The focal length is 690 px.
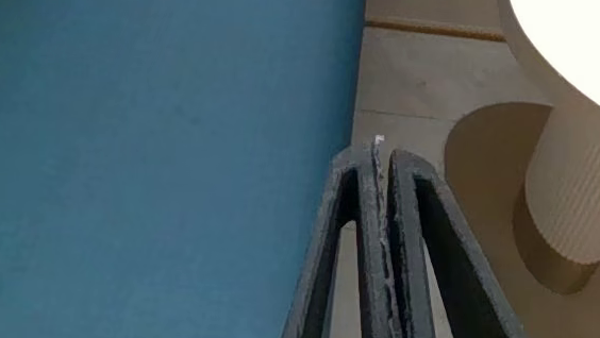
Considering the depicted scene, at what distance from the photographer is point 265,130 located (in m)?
0.666

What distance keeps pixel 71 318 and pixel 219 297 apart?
0.113m

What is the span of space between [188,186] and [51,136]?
15.3 cm

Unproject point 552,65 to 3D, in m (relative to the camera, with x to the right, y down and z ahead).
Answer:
(0.142, -0.058, 0.387)

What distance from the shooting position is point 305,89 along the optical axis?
711 mm

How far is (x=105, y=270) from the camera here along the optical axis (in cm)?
55.5

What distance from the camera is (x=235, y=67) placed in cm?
73.5

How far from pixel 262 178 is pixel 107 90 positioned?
0.660ft

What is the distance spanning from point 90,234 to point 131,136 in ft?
0.390

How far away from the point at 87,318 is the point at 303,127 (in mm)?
269

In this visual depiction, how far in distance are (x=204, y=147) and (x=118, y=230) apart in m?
0.117

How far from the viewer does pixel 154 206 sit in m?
0.600

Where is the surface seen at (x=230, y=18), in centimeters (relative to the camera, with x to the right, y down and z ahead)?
(-7.8, -17.0, 79.8)

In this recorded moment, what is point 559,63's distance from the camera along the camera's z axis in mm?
393

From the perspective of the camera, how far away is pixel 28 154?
2.116ft

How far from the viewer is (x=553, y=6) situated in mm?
436

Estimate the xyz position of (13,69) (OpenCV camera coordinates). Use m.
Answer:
(-0.300, -0.103, 0.734)

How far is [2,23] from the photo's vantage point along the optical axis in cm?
79.1
